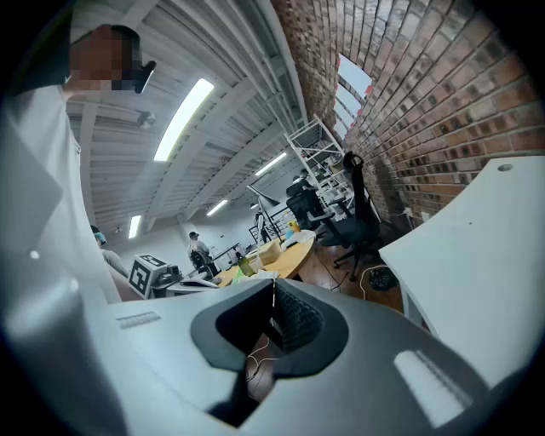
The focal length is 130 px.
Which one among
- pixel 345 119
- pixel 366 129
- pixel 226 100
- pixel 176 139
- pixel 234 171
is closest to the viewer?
pixel 366 129

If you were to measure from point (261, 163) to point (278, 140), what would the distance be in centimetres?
107.2

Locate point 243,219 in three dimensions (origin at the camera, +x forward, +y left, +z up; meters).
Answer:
(4.879, 1.200, -0.141)

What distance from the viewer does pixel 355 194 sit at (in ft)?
3.05

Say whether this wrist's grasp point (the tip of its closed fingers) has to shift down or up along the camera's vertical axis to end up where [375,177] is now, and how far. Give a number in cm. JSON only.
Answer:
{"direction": "up", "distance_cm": 49.3}

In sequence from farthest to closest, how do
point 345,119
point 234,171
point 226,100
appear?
point 234,171, point 226,100, point 345,119

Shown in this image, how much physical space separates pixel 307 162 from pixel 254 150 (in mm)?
2005

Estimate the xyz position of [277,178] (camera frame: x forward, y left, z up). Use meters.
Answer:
(4.428, -0.109, 1.319)

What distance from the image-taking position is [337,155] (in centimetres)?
214.8

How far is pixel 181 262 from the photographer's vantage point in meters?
3.91

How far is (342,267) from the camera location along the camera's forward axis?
1391mm

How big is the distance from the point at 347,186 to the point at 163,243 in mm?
5681

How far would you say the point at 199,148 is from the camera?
81.48 inches

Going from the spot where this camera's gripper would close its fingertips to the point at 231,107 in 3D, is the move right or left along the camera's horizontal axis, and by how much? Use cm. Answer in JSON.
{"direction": "left", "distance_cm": 68.5}

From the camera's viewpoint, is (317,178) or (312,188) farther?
(312,188)

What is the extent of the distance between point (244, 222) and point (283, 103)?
3973 mm

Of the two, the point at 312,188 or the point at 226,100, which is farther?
the point at 312,188

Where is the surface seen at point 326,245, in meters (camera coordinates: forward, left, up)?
(1.263, -0.547, -0.313)

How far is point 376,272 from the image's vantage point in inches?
35.35

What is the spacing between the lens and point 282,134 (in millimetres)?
3146

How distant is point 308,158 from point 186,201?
176.51 inches

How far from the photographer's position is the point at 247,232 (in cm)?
477.6

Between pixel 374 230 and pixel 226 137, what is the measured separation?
3309 millimetres

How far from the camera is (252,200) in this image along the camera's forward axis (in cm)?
490.7

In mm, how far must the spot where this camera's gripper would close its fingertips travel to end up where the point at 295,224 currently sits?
848

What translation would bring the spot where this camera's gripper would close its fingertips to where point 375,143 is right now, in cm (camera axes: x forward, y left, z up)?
(75.2, -88.8, 68.3)
